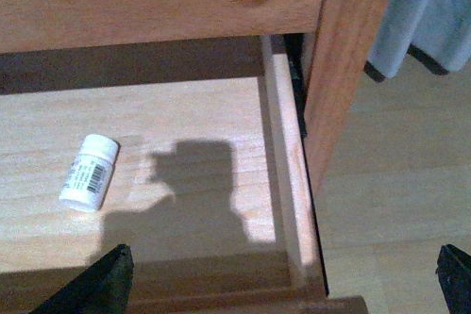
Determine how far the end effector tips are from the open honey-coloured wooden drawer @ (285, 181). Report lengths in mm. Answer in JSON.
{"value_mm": 151}
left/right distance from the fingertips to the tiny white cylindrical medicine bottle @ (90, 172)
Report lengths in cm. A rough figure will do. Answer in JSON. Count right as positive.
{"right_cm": -13}
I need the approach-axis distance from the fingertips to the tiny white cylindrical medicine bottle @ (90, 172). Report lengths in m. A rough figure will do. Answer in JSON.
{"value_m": 0.17}
